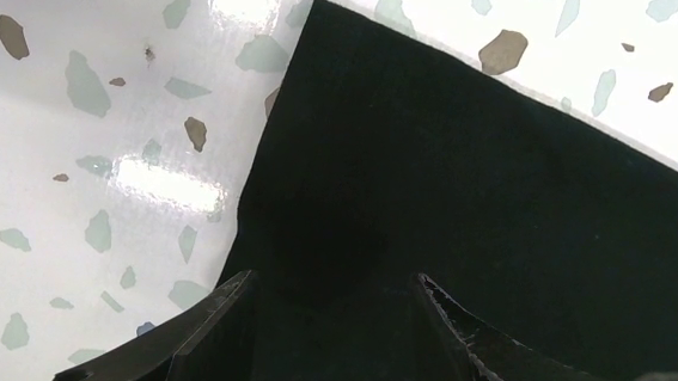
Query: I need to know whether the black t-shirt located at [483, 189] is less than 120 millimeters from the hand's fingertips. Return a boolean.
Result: True
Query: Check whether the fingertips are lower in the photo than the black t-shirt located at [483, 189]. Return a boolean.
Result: True
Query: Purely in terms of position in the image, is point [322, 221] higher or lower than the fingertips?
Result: Higher
